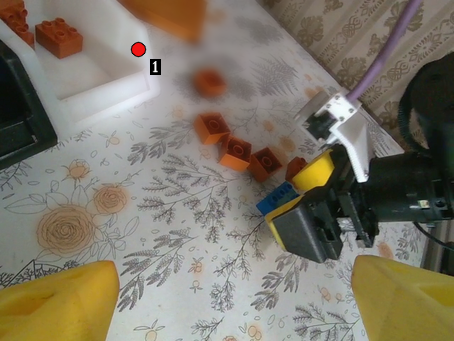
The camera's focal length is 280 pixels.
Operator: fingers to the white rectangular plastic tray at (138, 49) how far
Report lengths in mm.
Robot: 259 mm
